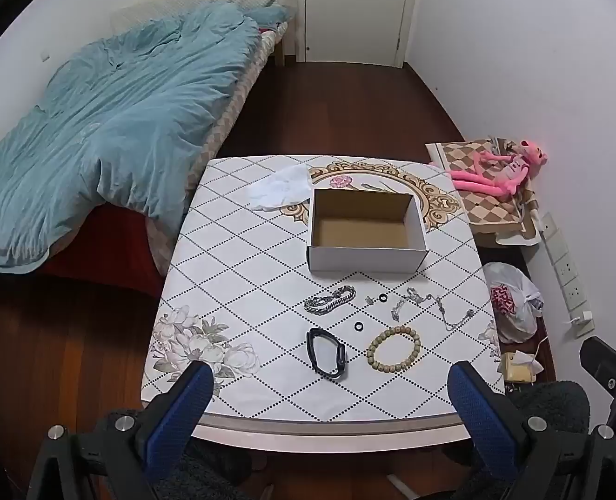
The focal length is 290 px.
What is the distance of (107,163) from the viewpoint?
1.388 ft

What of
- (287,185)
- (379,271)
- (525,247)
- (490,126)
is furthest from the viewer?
(490,126)

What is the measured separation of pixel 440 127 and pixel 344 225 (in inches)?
57.28

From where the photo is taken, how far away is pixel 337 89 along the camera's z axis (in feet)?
5.776

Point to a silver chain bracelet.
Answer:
(330,302)

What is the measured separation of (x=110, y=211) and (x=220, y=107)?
412 millimetres

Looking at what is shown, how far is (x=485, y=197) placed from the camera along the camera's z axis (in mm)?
867

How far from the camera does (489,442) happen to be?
0.200 ft

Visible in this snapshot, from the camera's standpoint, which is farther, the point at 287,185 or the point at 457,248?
the point at 287,185

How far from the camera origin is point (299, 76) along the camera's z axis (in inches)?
75.22

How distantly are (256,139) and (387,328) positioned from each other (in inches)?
50.36

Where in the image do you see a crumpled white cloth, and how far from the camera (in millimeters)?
(280,187), 556 millimeters

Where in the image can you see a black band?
(326, 352)

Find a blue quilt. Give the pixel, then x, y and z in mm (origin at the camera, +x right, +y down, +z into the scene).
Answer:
(108, 127), at (-423, -270, 453)

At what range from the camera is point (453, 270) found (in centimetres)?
45.4

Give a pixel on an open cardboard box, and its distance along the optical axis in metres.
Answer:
[366,229], 0.501 metres

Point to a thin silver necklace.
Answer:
(440, 307)

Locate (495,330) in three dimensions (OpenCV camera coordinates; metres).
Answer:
(0.312, 0.129, 0.388)

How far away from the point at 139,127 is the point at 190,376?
57.3 centimetres

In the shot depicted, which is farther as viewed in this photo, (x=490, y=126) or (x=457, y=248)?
(x=490, y=126)

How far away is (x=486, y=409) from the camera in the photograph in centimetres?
6.7

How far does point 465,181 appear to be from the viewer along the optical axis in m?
0.901

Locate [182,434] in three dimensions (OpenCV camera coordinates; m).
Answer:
(-0.043, 0.059, 0.074)
